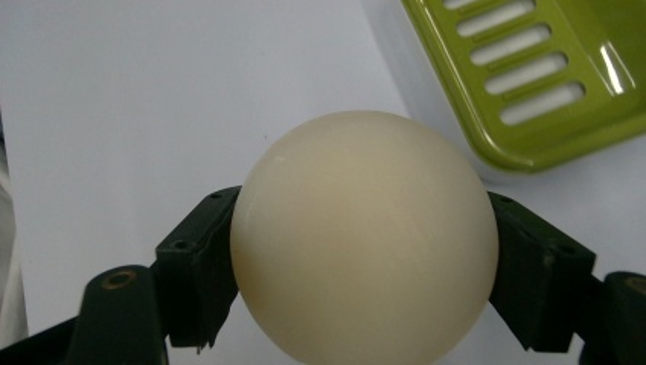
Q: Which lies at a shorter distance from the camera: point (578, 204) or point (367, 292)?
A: Point (367, 292).
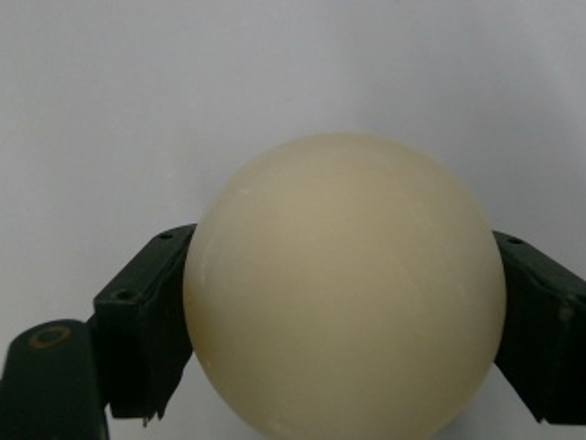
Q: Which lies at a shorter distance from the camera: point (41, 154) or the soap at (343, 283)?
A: The soap at (343, 283).
